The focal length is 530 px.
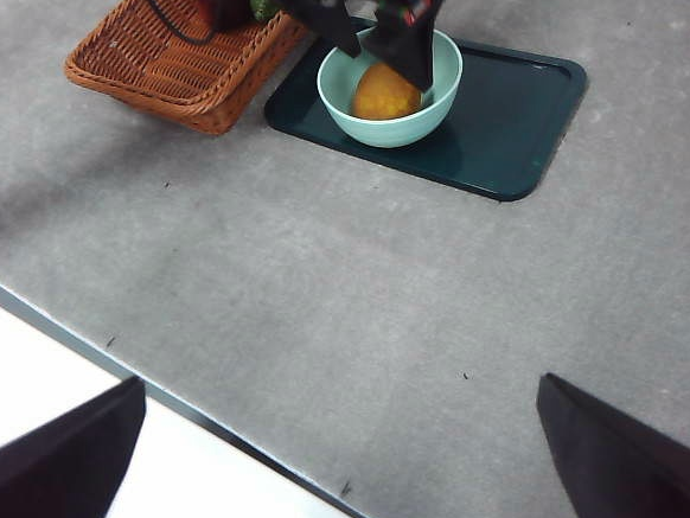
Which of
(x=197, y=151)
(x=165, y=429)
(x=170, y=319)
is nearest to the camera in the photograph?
(x=165, y=429)

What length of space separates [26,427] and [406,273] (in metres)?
0.306

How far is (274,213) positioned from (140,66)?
257 millimetres

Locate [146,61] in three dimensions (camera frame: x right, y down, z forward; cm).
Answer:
(-21.4, -21.4, 58.1)

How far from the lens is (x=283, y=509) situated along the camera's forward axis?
0.338 metres

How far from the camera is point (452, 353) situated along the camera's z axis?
373 millimetres

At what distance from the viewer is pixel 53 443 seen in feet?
0.296

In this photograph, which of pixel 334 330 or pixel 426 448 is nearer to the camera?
pixel 426 448

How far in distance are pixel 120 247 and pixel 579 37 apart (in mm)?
466

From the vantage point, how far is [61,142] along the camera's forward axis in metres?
0.557

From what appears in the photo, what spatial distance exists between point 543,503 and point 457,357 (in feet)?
0.333

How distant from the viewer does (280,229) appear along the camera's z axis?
0.453 metres

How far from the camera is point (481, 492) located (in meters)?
0.325

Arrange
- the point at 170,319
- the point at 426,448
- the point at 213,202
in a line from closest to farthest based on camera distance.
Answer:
1. the point at 426,448
2. the point at 170,319
3. the point at 213,202

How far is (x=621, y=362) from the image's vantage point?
0.352 m

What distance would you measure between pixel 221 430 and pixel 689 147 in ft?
1.373

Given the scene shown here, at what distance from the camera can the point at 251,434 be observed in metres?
0.366

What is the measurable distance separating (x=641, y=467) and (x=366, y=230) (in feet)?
1.176

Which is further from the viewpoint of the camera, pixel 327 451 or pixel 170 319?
pixel 170 319

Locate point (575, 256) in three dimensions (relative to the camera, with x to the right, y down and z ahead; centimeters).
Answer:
(16.9, -0.2, 39.6)

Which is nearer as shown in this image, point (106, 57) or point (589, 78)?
point (589, 78)

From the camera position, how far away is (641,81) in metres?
0.470

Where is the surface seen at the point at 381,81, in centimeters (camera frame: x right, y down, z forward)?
(3.0, -14.9, 44.8)
